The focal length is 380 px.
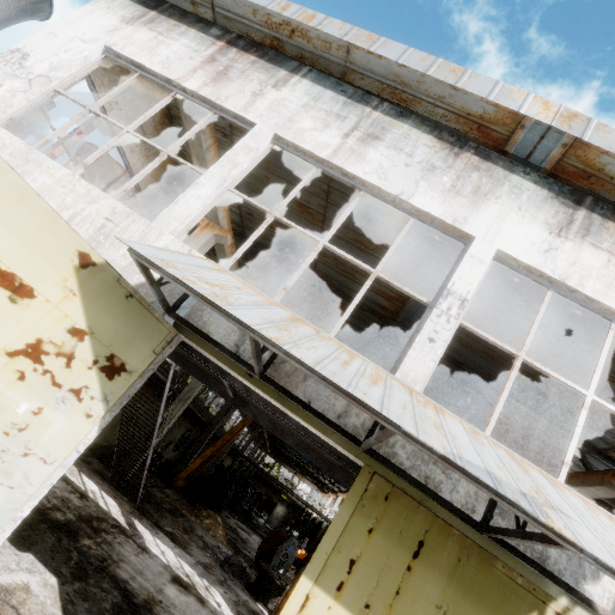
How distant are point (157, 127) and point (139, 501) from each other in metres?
12.8

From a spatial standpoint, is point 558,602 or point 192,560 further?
point 192,560

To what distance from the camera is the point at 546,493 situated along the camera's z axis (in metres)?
3.52

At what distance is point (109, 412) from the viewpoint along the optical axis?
4.49m

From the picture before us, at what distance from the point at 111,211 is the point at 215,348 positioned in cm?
279

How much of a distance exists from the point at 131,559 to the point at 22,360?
752 cm

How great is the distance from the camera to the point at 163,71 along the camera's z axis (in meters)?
7.16

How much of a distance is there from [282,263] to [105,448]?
34.4 ft

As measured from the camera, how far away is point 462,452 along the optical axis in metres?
3.22

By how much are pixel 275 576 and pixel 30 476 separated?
41.5ft

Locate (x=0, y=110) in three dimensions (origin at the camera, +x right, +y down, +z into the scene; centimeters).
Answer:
(-532, -340, 645)

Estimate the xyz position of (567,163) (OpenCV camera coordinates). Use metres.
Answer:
(4.22, -2.35, 6.46)

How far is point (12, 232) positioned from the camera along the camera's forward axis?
11.3ft

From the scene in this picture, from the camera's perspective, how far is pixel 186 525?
50.6 feet

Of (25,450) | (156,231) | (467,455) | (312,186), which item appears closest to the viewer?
(467,455)

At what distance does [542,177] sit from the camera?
6.56 meters

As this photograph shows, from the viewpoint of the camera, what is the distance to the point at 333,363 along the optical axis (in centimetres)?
364

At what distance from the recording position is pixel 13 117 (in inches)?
261

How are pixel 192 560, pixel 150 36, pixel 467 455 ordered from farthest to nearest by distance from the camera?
pixel 192 560 → pixel 150 36 → pixel 467 455

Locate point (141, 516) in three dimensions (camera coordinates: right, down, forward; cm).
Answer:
(-551, 692, 1236)

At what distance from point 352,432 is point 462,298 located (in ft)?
8.03

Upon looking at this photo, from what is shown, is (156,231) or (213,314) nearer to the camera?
(213,314)

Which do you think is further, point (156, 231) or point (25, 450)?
point (156, 231)
